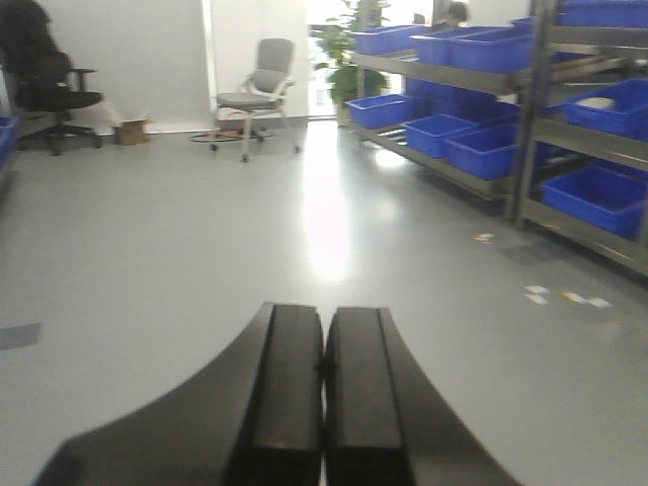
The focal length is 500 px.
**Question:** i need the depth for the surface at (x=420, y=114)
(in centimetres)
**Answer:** 373.0 centimetres

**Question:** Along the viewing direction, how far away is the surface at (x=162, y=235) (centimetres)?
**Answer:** 239.7 centimetres

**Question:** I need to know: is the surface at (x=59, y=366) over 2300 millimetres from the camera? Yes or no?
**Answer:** no

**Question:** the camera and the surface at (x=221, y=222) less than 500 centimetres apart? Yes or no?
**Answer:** yes

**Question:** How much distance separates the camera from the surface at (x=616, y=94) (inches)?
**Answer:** 81.8 inches

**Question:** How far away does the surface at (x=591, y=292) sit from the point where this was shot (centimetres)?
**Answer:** 190.8 centimetres

